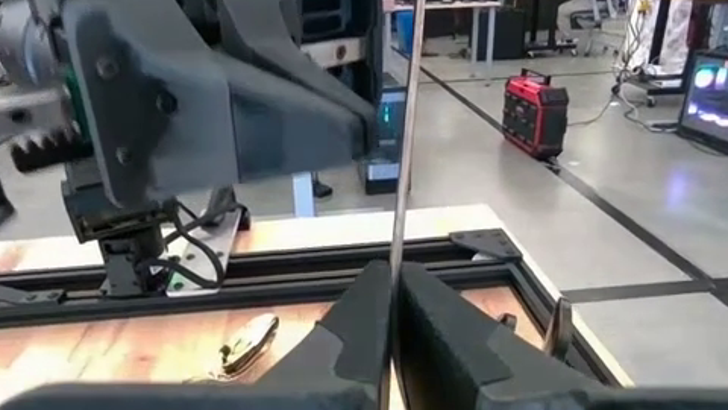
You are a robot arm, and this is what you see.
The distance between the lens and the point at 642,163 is 2.802 m.
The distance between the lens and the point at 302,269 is 0.514 m.
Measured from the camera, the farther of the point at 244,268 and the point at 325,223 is the point at 325,223.
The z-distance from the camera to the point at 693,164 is 2.745 m.
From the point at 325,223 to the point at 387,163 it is 1.876 m.
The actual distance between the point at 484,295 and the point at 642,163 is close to 2.756 m.
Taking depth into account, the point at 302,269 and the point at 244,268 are 0.060 m apart.
